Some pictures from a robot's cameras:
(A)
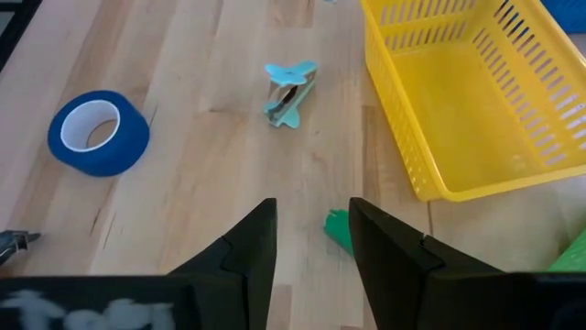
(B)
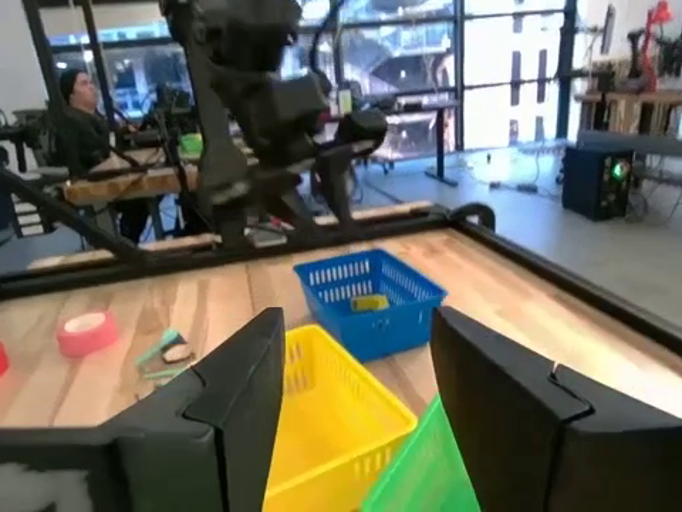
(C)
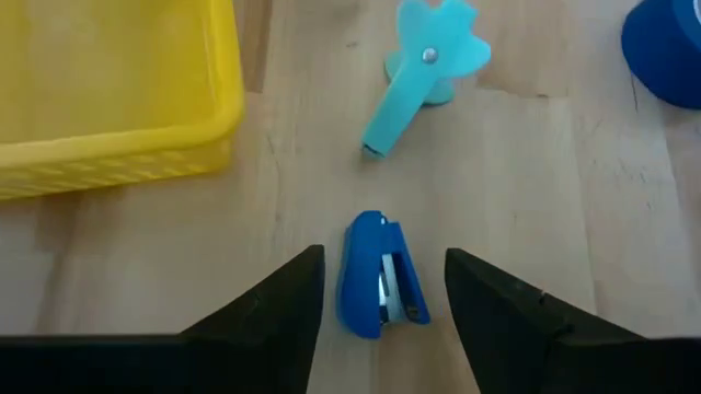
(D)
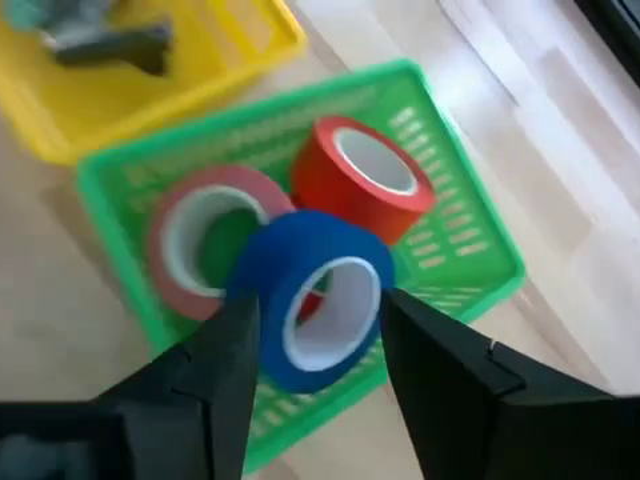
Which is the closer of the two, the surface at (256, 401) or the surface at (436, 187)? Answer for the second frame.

From the camera's viewpoint, the closer of the surface at (256, 401) and the surface at (436, 187) is the surface at (256, 401).

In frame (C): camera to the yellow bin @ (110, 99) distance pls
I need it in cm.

From the look of it, the yellow bin @ (110, 99) is 12.7 cm from the camera.

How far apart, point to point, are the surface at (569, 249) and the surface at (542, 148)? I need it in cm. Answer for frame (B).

Measured point to point, the surface at (569, 249) and the surface at (542, 148) are 208.0 cm apart.

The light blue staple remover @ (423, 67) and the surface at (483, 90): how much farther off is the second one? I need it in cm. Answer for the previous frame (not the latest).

The distance from the camera to the surface at (483, 90) exceeds that to the light blue staple remover @ (423, 67) by 4.1 cm.

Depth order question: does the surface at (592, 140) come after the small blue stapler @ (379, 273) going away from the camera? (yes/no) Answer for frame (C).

Yes.

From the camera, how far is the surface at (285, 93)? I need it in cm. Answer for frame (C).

The photo places the surface at (285, 93) at a depth of 13.9 cm.

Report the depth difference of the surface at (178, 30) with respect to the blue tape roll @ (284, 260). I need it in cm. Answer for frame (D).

Seen from the camera, the surface at (178, 30) lies further off than the blue tape roll @ (284, 260) by about 8.1 cm.

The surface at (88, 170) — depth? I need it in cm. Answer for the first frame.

The estimated depth of the surface at (88, 170) from the camera is 20.6 cm.

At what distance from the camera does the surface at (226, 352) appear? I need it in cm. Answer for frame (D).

Relative to the camera, the surface at (226, 352) sits at a depth of 7.3 cm.

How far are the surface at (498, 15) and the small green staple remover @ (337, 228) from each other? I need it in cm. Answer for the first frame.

The small green staple remover @ (337, 228) lies at a distance from the surface at (498, 15) of about 19.9 cm.

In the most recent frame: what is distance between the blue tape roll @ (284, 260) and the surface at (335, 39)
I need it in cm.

As the crow flies, the blue tape roll @ (284, 260) to the surface at (335, 39) is 17.5 cm.

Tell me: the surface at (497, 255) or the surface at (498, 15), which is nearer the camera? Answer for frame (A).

Of the surface at (497, 255) and the surface at (498, 15), the lower depth value goes to the surface at (497, 255).

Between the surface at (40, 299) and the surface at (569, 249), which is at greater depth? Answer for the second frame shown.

Of the pair the surface at (40, 299) and the surface at (569, 249), the one farther out is the surface at (569, 249).

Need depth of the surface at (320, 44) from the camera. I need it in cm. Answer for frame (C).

The distance from the camera to the surface at (320, 44) is 14.7 cm.

